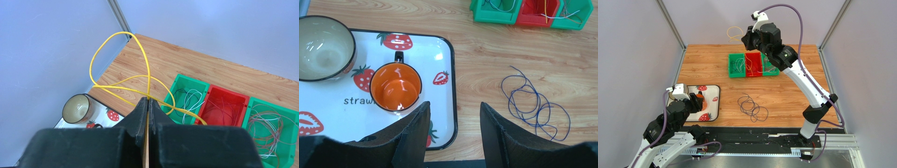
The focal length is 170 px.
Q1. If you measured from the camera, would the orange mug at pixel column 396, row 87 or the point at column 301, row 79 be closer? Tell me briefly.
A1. The point at column 301, row 79 sits closer.

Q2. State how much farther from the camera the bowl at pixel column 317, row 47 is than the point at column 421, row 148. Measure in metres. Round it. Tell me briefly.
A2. My estimate is 0.24m.

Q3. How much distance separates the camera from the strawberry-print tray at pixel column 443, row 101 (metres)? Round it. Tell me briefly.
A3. It's about 0.40m away.

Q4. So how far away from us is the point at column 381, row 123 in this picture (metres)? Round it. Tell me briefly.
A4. Maybe 0.36m.

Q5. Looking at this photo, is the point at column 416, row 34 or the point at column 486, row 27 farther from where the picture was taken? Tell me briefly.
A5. The point at column 486, row 27 is further away.

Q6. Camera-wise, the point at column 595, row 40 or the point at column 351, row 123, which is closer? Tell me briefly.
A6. That would be the point at column 351, row 123.

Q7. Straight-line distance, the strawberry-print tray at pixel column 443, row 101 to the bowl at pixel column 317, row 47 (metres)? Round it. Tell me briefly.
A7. Close to 0.28m.

